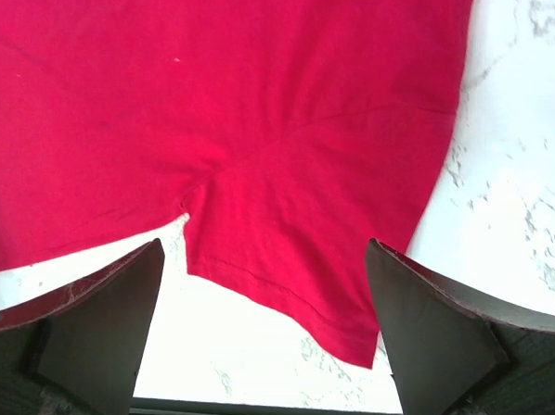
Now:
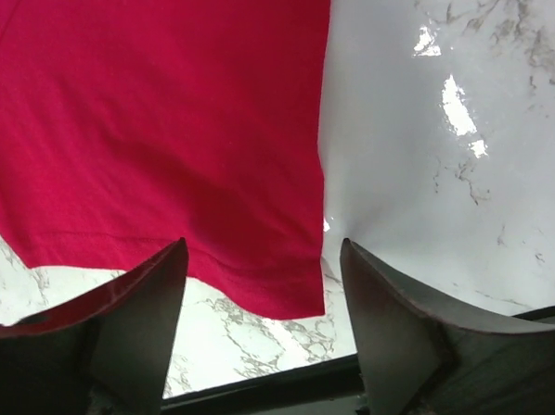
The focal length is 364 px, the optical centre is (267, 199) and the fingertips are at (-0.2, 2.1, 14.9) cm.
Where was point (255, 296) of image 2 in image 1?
[333, 341]
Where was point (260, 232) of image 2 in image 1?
[348, 303]
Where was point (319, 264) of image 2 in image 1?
[377, 336]
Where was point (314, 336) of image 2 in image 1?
[355, 389]
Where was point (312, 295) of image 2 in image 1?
[367, 354]
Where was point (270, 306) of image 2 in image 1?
[338, 352]
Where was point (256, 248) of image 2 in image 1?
[343, 312]
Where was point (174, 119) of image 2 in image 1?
[323, 223]
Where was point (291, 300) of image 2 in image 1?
[354, 352]
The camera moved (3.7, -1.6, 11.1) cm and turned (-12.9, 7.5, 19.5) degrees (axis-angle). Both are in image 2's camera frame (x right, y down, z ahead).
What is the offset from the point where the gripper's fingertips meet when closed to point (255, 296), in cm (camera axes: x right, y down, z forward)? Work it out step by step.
In image 1: (333, 341)
Lens distortion: small
With the camera's turn undone = (333, 341) rotated by (12.9, -7.5, -19.5) degrees = (310, 233)
Parallax in y = 233 - 296 = -63 px
Pixels from centre = 233 - 199 = 34 px
Depth = (focal length * move down - pixels from centre * move ahead) / parallax = (364 * (-1.6) - 34 * 11.1) / (-63) = (-582.4 - 377.4) / (-63) = -959.8 / (-63) = 15.2 cm
Right of the camera = (x - centre x) * depth / focal length = (255 - 267) * 15.2 / 364 = -0.5 cm
Down from the camera = (y - centre y) * depth / focal length = (296 - 199) * 15.2 / 364 = 4.1 cm
From the fingertips = (right, down, depth) - fingertips = (-0.5, 4.1, 15.2) - (-0.2, 2.1, 14.9) = (-0.3, 2.0, 0.3) cm
Between the fingers? maybe
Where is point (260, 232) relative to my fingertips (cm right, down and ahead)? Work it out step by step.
In image 1: (348, 303)
Lens distortion: small
With the camera's turn undone = (348, 303) rotated by (12.9, -7.5, -19.5) degrees = (313, 195)
Parallax in x = 313 - 260 = 53 px
Pixels from centre = 313 - 267 = 46 px
Depth = (focal length * move right - pixels from centre * move ahead) / parallax = (364 * 3.7 - 46 * 11.1) / 53 = (1346.8 - 510.6) / 53 = 836.2 / 53 = 15.8 cm
Right of the camera = (x - centre x) * depth / focal length = (260 - 267) * 15.8 / 364 = -0.3 cm
Down from the camera = (y - centre y) * depth / focal length = (232 - 199) * 15.8 / 364 = 1.4 cm
From the fingertips = (right, down, depth) - fingertips = (-0.3, 1.4, 15.8) - (-0.2, 2.1, 14.9) = (-0.1, -0.7, 0.9) cm
Between the fingers? maybe
